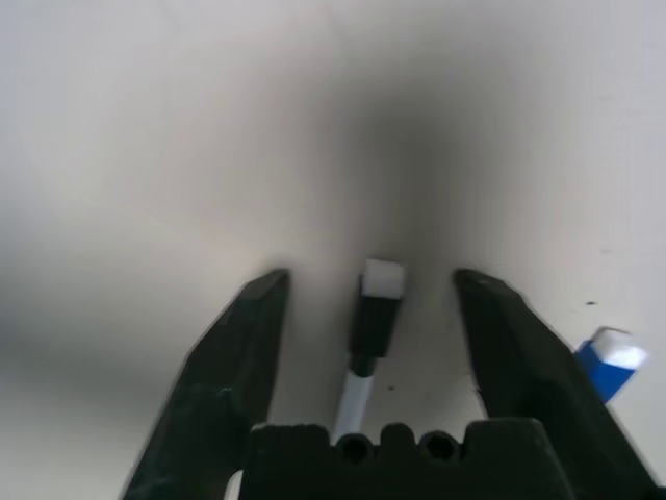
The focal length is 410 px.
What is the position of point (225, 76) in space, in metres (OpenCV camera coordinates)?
(-0.023, -0.039, 0.093)

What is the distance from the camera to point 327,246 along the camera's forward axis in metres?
0.113

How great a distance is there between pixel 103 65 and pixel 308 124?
0.160 ft

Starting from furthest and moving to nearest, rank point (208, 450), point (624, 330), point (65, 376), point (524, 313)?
1. point (65, 376)
2. point (624, 330)
3. point (524, 313)
4. point (208, 450)

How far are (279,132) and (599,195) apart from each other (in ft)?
0.260

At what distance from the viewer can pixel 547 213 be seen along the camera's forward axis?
4.05 inches

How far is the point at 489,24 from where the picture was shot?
0.083m

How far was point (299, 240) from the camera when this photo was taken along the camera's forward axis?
11.3cm

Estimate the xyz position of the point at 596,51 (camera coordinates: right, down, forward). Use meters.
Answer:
(0.056, -0.041, 0.085)

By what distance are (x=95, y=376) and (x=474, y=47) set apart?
15.9 centimetres

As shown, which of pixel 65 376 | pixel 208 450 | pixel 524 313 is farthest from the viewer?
pixel 65 376

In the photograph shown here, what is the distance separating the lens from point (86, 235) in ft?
0.385

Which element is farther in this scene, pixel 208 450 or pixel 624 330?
pixel 624 330

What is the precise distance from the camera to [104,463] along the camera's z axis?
0.578 ft

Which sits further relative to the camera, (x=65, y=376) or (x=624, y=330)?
(x=65, y=376)

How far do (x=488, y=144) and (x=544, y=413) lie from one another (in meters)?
0.059

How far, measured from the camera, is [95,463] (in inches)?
6.97

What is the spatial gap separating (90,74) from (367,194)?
0.234ft

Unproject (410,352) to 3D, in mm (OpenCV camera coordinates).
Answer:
(26, 33, 128)

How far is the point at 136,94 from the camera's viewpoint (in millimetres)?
96

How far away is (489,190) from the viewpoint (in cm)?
10.1

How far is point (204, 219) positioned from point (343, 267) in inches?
1.59

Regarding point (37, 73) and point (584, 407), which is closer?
point (584, 407)
